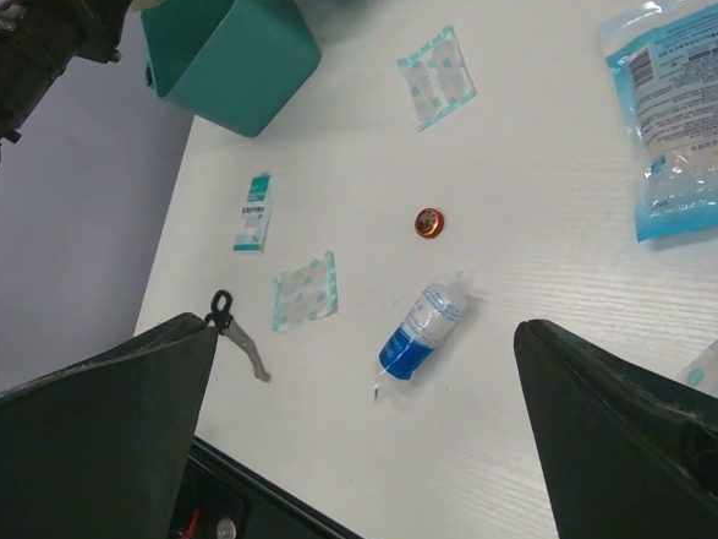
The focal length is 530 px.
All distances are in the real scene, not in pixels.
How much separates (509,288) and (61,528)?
0.355 metres

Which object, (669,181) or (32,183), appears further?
(32,183)

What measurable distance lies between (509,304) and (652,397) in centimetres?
31.5

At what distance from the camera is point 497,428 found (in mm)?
380

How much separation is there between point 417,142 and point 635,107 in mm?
193

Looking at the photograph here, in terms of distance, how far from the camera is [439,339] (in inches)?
16.10

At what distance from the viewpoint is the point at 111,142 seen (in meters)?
0.762

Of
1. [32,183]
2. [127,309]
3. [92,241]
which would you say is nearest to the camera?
[32,183]

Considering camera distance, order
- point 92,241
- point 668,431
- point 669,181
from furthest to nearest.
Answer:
point 92,241 → point 669,181 → point 668,431

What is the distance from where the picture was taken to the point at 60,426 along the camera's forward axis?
0.078m

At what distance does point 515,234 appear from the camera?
1.320 ft

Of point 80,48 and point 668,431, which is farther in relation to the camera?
point 80,48

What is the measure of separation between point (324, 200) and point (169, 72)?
0.277 m

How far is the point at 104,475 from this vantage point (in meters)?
0.092

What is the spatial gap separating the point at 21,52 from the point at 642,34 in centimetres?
47.8

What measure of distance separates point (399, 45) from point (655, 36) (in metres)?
0.256

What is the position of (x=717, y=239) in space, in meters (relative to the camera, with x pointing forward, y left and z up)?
(0.312, -0.218, 0.018)

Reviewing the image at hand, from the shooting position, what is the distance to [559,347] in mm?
117

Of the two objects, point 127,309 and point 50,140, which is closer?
point 50,140

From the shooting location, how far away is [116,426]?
0.312 feet

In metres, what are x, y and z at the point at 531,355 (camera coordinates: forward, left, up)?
(0.136, -0.045, -0.022)

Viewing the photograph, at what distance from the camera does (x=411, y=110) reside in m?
0.502

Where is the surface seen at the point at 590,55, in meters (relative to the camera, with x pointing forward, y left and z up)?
(0.394, -0.177, 0.163)
